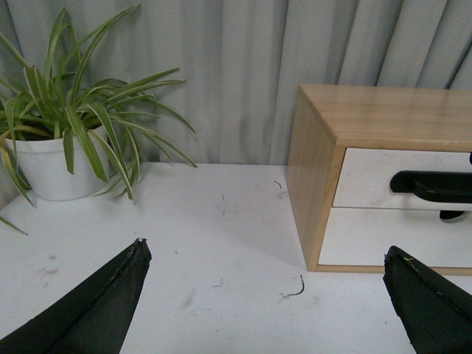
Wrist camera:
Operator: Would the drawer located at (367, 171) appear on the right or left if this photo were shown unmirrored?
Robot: right
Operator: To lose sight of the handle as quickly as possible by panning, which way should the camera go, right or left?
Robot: left
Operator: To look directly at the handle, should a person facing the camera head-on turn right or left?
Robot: left
